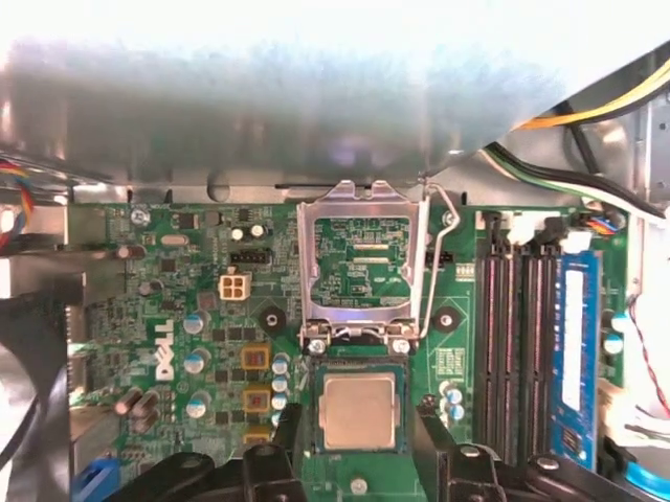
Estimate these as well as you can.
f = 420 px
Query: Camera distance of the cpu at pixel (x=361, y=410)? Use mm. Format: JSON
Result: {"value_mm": 175}
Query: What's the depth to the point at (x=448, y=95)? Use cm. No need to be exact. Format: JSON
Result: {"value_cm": 7}
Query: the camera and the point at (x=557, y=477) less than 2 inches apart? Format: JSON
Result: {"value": false}
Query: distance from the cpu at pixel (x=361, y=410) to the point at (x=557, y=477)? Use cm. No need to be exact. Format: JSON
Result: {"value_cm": 9}
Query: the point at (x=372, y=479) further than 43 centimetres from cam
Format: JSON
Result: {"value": false}
